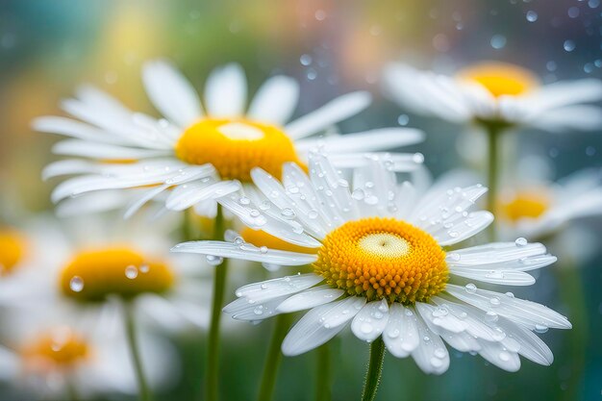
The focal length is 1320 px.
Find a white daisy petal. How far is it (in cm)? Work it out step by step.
Position in the image: (246, 252)
Edge pixels: (175, 246), (315, 260)
Apparent size = sqrt((315 - 175)^2 + (260 - 246)^2) = 141 px
True size ≈ 1.7 cm
Distance from the camera = focal length * true size / apparent size = 1320 * 1.7 / 141 = 15.9 cm
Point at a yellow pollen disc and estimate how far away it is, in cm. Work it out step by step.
Position in the image: (383, 261)
Edge pixels: (318, 251), (448, 270)
Apparent size = sqrt((448 - 318)^2 + (270 - 251)^2) = 131 px
True size ≈ 1.7 cm
Distance from the camera = focal length * true size / apparent size = 1320 * 1.7 / 131 = 17.1 cm
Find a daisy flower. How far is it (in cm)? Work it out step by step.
Position in the image: (197, 136)
Edge pixels: (56, 147), (416, 130)
Apparent size = sqrt((416 - 56)^2 + (147 - 130)^2) = 360 px
True size ≈ 5.7 cm
Distance from the camera = focal length * true size / apparent size = 1320 * 5.7 / 360 = 20.9 cm
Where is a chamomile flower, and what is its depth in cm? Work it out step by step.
Position in the image: (387, 266)
Edge pixels: (176, 246), (568, 324)
Apparent size = sqrt((568 - 176)^2 + (324 - 246)^2) = 400 px
True size ≈ 5.0 cm
Distance from the camera = focal length * true size / apparent size = 1320 * 5.0 / 400 = 16.5 cm
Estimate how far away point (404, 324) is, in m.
0.157
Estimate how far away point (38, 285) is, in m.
0.246
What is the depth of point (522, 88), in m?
0.274
